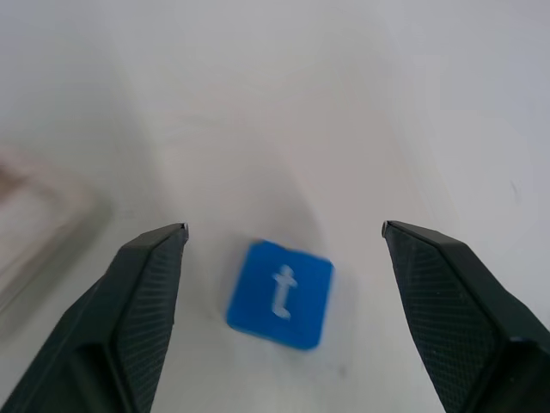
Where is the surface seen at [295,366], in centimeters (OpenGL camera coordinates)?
(0.8, -5.2, -11.0)

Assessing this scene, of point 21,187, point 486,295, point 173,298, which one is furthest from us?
point 21,187

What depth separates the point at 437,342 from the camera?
0.234ft

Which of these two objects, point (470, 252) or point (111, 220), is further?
point (111, 220)

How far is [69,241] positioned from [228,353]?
2.67 inches

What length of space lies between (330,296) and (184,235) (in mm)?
58

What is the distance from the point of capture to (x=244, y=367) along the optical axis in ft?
0.354

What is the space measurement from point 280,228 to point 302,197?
1.8 centimetres

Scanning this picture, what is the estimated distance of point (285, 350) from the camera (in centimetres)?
11.2

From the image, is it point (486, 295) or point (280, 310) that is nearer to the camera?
point (486, 295)

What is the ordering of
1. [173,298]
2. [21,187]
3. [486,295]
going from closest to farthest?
[486,295]
[173,298]
[21,187]

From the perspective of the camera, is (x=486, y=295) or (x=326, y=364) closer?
(x=486, y=295)

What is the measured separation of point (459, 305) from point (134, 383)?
0.208ft

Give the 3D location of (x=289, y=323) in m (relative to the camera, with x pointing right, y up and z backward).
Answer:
(0.006, -0.038, -0.111)

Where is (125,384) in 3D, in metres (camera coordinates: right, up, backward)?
(-0.026, -0.032, -0.061)

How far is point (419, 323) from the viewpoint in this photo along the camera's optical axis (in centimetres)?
7.9

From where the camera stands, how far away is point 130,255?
0.073 m

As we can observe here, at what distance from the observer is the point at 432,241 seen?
0.260 feet

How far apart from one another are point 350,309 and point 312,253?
0.024 metres

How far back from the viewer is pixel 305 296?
0.375 ft

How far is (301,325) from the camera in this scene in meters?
0.111

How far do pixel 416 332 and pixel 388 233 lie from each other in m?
0.030

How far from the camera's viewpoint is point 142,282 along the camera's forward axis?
0.067 m
